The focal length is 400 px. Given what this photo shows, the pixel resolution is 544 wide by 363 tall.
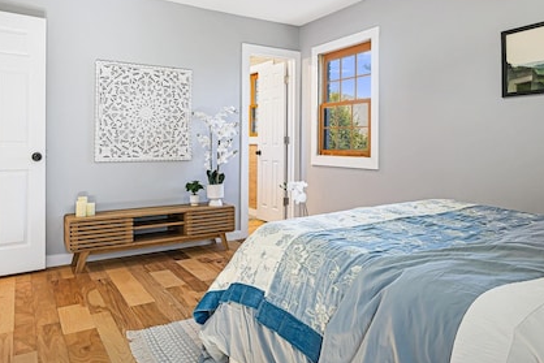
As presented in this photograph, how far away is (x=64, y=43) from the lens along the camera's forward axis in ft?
11.1

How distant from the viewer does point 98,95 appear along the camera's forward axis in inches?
140

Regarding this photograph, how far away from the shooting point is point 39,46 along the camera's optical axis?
3.17m

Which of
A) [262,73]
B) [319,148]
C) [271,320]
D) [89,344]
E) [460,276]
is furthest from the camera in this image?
[262,73]

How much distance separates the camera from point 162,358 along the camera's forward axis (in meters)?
2.00

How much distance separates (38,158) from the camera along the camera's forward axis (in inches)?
127

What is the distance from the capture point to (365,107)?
398 centimetres

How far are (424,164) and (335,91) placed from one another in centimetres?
143

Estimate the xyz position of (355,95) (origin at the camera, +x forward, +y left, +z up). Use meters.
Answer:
(4.09, -0.86, 0.89)

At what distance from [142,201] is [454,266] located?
3215 millimetres

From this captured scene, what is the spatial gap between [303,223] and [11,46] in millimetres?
2856

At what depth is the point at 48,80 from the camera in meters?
3.35

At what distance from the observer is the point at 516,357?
0.83m

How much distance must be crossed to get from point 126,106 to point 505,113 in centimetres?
313

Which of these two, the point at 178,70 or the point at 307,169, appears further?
the point at 307,169

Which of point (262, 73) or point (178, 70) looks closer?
point (178, 70)

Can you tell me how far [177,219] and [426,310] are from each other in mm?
3162

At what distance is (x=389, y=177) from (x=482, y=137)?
90cm

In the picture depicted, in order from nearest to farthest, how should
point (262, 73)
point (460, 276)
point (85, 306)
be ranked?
point (460, 276) < point (85, 306) < point (262, 73)

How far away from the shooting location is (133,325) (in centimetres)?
236

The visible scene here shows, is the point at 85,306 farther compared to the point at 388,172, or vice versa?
the point at 388,172

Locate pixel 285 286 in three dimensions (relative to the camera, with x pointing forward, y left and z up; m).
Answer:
(1.43, -0.05, -0.36)

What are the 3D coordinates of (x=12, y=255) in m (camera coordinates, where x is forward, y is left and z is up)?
(3.20, 2.06, -0.58)
